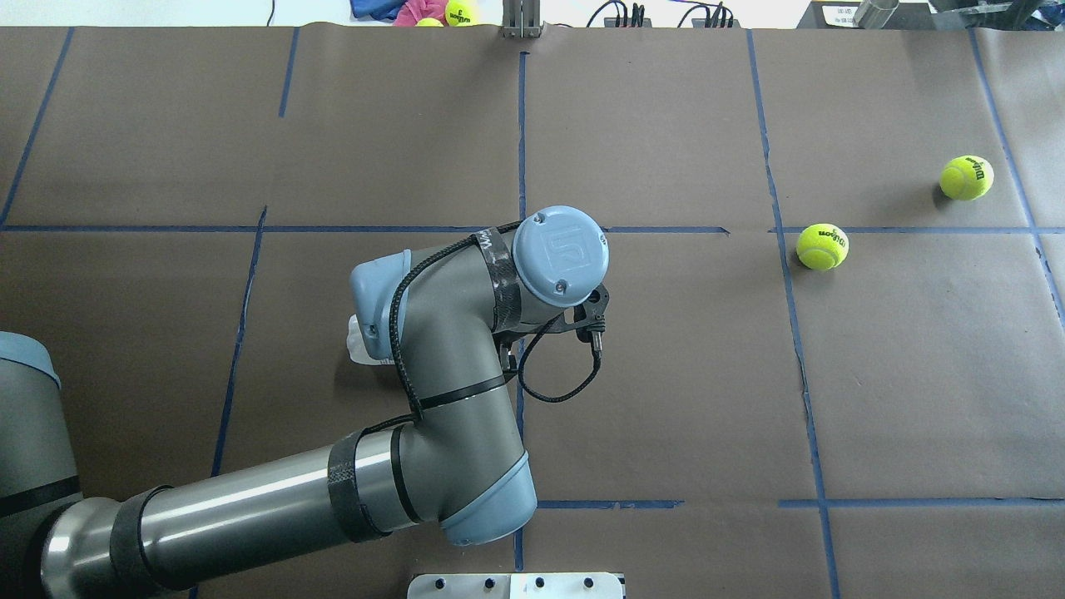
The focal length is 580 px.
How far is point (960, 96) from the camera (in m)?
0.99
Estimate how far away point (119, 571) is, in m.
0.42
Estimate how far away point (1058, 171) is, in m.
0.94
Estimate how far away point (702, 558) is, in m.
0.73
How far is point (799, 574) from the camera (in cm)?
73.0
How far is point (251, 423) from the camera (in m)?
0.79
